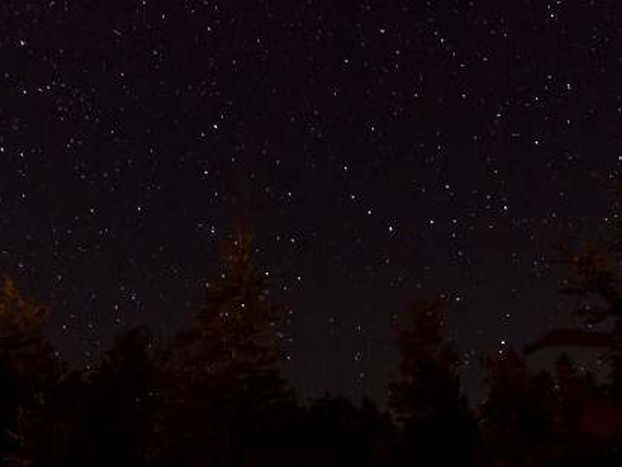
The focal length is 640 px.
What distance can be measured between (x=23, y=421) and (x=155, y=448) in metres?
4.65

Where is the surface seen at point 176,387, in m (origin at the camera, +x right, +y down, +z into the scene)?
(-4.89, 5.67, 24.10)

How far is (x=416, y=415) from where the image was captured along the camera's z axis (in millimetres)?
30292

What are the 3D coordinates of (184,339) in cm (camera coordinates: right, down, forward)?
(-471, 398, 2456)

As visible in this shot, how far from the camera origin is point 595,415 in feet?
6.89

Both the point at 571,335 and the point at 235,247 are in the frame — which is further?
the point at 235,247

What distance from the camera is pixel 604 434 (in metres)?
2.07

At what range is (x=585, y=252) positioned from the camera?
17.9ft

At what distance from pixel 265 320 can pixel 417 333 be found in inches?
458

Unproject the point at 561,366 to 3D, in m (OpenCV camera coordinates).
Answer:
(12.43, 6.64, 31.18)

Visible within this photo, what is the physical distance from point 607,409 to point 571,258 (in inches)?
145

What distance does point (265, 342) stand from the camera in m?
23.4

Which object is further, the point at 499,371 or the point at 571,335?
the point at 499,371

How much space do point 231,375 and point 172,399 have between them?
8.18ft

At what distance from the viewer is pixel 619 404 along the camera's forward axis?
2.18 metres

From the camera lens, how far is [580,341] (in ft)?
7.32

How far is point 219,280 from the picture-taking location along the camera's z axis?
2415 centimetres

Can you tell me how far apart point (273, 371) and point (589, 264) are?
18.9m

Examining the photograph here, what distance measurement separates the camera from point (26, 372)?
33.4 metres

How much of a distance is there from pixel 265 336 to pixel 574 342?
2163cm

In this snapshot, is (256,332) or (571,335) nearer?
(571,335)
